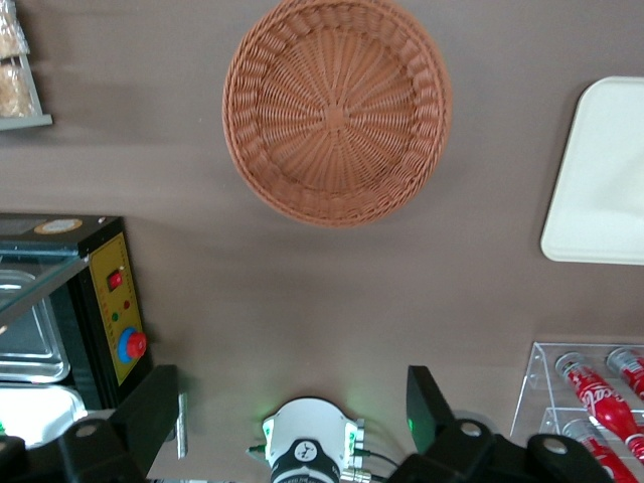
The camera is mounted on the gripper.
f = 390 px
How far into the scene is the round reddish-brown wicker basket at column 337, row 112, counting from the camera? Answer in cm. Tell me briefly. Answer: About 53.9 cm from the camera.
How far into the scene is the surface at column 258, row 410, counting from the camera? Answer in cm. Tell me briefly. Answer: About 77.5 cm from the camera.
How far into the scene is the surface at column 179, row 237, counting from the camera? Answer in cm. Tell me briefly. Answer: About 63.5 cm from the camera.
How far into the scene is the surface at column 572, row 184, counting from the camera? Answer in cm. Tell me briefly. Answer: About 57.0 cm from the camera.
